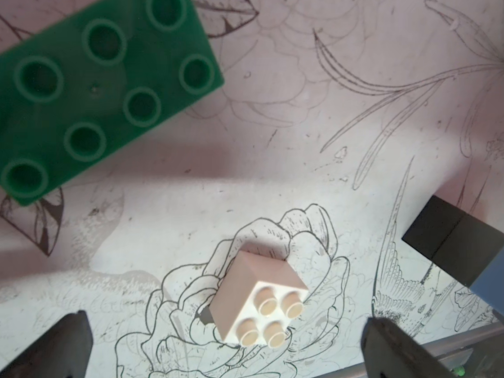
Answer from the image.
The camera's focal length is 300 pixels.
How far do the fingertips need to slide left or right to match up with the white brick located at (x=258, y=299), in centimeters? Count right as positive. 1.2
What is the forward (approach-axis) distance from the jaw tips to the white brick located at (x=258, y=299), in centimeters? 2.6
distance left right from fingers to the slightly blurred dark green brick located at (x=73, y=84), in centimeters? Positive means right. -3.6
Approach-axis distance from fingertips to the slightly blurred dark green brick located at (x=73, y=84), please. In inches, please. 0.3
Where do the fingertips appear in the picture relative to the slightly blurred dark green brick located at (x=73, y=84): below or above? below
